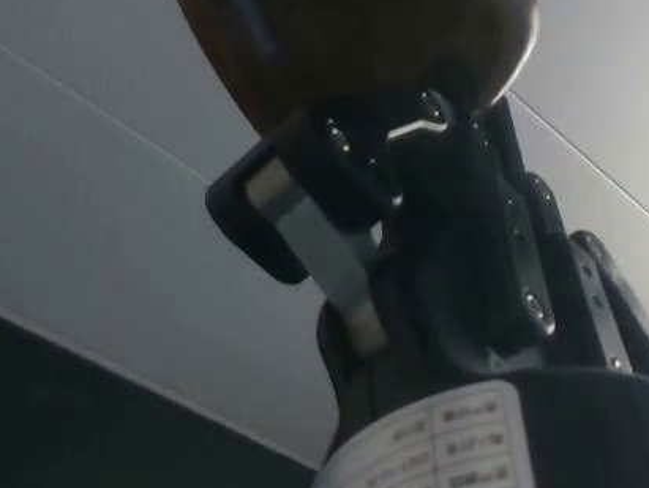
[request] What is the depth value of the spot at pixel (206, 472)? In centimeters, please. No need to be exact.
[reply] around 184cm
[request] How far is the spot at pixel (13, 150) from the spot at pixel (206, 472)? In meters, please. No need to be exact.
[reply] around 0.74m
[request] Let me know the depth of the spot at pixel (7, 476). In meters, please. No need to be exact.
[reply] around 1.53m
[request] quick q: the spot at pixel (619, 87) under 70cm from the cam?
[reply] nope
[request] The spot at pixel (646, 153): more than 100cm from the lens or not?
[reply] yep
